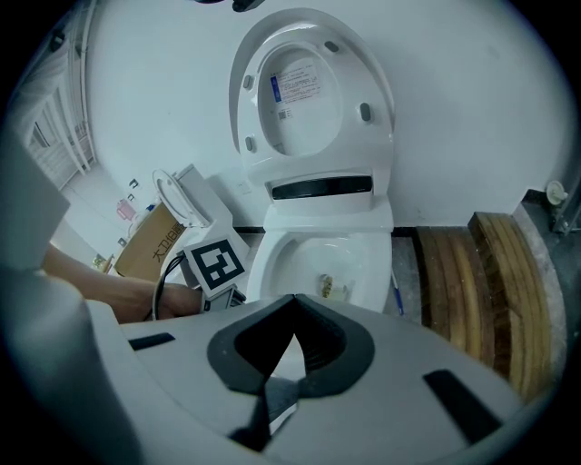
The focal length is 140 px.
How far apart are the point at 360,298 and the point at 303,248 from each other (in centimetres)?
30.1

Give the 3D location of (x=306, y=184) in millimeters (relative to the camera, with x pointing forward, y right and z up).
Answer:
(386, 39, 128)

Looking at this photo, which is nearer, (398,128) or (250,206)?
(398,128)

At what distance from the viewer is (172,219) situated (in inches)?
34.59

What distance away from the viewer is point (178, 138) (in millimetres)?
605

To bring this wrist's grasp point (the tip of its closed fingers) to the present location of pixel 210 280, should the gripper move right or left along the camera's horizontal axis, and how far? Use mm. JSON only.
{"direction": "left", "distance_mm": 84}

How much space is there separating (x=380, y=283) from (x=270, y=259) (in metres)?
0.315

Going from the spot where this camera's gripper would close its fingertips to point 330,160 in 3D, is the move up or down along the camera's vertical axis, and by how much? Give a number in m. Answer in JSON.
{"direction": "up", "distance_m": 0.215}

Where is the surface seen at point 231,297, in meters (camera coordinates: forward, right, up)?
(0.143, -0.072, -0.080)

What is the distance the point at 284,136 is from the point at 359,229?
0.351 metres

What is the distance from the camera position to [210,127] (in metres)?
0.526

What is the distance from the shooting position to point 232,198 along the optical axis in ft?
2.944

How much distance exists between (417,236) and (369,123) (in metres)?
0.703

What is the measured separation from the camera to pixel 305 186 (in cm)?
38.6

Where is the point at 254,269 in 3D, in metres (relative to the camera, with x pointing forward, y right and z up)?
(0.411, -0.120, -0.126)

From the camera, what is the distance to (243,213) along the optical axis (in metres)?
1.003

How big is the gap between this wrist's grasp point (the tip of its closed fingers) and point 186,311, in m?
0.118

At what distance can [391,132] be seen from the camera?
8.28 inches

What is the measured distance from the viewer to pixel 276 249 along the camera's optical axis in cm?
45.4

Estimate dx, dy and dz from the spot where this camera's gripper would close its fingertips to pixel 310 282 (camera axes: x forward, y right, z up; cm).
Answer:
(42.9, 7.6, -16.8)

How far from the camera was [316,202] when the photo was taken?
15.05 inches

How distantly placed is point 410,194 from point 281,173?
576mm

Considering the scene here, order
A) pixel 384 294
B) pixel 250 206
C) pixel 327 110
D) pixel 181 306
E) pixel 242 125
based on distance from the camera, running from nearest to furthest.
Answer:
pixel 181 306
pixel 384 294
pixel 327 110
pixel 242 125
pixel 250 206

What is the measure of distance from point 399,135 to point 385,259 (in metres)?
0.433

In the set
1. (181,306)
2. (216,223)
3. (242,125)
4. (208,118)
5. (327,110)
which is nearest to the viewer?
(181,306)

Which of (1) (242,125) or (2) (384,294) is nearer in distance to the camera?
(2) (384,294)

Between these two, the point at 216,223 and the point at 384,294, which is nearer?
the point at 384,294
